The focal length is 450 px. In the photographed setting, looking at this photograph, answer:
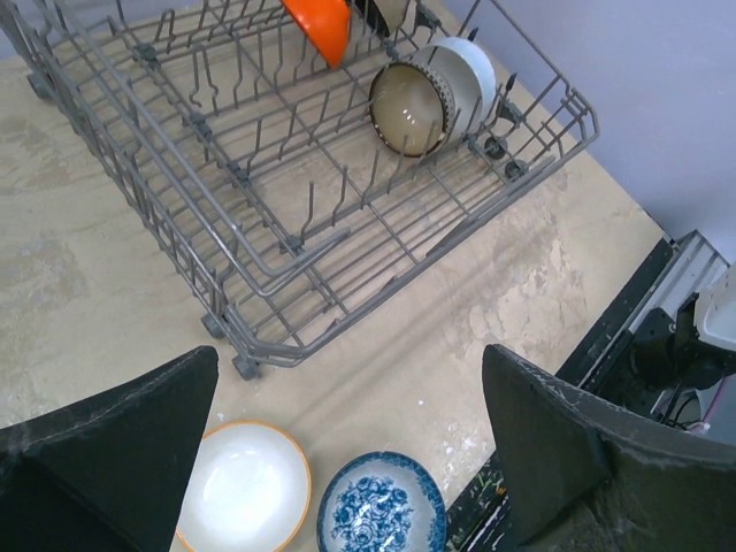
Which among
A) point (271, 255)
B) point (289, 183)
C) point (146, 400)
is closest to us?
point (146, 400)

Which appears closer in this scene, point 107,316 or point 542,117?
point 107,316

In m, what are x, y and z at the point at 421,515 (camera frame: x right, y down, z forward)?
(0.046, 0.226, 0.425)

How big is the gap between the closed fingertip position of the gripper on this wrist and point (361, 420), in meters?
0.347

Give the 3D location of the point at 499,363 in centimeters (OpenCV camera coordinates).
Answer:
(3.6, 2.4, 12.8)

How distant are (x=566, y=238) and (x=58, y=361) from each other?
0.645m

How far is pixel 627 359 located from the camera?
0.598 meters

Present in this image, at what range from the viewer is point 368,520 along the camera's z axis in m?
0.429

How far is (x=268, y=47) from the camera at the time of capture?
2.007ft

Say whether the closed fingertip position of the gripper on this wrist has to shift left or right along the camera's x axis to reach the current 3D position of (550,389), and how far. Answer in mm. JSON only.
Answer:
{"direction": "right", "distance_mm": 48}

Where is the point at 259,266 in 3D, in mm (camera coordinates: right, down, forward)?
(-68, -8, 266)

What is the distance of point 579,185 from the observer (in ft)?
2.342

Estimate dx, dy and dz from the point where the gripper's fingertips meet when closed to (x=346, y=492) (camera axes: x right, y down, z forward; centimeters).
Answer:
(-1.8, 17.8, 27.7)

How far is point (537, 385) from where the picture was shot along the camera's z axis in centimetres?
10.4

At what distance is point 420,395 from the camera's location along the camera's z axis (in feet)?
1.649

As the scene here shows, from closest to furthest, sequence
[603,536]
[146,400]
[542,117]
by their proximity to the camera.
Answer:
[603,536], [146,400], [542,117]

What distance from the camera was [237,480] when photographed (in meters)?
0.405

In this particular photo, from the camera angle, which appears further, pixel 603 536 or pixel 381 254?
pixel 381 254

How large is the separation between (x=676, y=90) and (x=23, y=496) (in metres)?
0.829

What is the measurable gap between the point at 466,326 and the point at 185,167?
37.7cm

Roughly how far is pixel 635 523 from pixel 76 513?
0.090m

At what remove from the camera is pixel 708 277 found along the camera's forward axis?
716 mm

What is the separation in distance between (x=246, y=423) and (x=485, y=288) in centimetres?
34.1

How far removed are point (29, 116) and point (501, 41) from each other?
72.1 centimetres

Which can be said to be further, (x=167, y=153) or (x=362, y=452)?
(x=167, y=153)

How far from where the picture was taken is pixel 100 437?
0.083 meters

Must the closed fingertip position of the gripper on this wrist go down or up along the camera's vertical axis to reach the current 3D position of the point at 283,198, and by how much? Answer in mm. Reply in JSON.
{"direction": "up", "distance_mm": 122}
